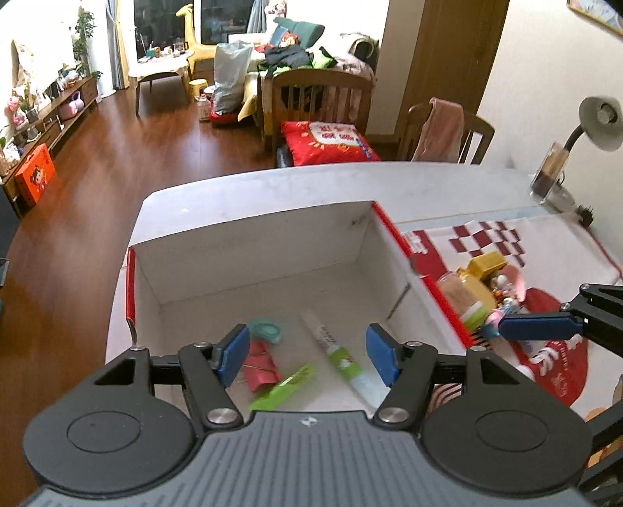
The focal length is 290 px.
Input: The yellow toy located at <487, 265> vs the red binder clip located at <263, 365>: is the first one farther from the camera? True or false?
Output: true
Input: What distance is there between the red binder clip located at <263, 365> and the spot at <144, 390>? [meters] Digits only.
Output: 0.229
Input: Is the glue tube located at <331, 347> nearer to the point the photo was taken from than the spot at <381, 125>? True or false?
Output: true
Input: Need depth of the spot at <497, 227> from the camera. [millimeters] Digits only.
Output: 496
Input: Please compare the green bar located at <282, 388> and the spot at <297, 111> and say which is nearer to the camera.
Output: green bar located at <282, 388>
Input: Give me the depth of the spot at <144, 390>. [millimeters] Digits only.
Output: 64
